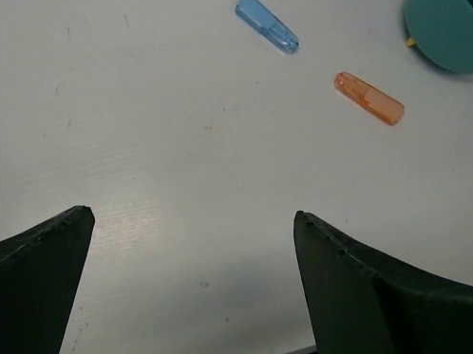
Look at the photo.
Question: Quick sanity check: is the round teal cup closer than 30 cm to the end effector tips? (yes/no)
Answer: No.

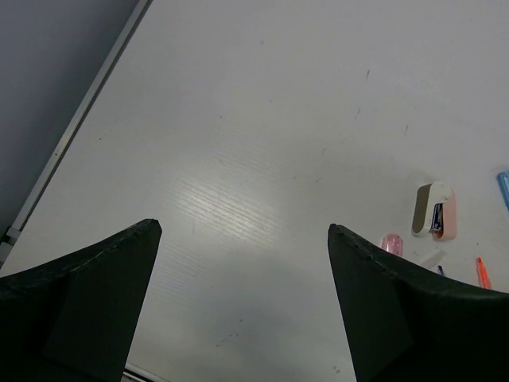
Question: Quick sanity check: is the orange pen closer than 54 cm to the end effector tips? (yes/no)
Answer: Yes.

